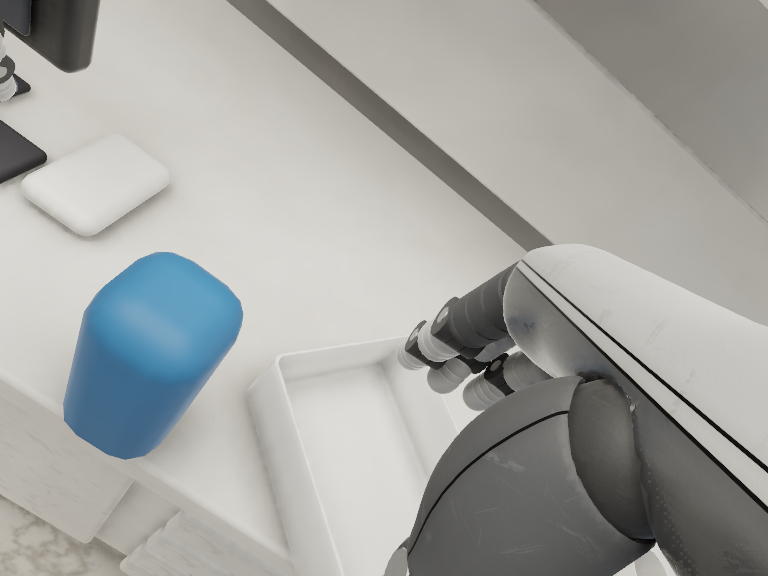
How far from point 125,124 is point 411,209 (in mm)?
491

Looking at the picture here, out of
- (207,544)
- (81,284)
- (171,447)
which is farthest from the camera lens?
(207,544)

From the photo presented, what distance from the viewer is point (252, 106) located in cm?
81.6

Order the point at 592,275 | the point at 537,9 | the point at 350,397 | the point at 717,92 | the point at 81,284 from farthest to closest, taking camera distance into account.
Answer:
the point at 717,92
the point at 537,9
the point at 350,397
the point at 81,284
the point at 592,275

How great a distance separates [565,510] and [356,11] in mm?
959

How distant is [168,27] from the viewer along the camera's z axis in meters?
0.807

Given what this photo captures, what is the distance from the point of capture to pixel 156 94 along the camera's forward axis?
70.7 centimetres

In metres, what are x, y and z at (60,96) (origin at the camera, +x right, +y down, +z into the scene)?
(-0.418, -0.247, 0.611)

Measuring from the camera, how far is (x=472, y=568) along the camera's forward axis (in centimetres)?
10.3

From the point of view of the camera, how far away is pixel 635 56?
960mm

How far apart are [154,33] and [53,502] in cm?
85.2

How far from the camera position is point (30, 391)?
0.425m

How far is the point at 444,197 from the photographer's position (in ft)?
3.301

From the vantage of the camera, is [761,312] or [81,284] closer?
[81,284]

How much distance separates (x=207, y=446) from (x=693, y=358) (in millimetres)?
483

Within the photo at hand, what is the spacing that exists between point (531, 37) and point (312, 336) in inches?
24.67

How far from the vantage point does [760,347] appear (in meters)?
0.079

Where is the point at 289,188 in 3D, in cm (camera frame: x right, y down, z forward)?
(-15.1, -15.9, 75.5)

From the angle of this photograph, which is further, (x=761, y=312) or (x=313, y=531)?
(x=761, y=312)

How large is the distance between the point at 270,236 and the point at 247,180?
0.342ft

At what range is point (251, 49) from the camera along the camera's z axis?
90.8 centimetres

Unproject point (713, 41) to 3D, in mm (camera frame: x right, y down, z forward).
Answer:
(631, -472, 906)

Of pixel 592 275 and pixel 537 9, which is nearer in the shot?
pixel 592 275
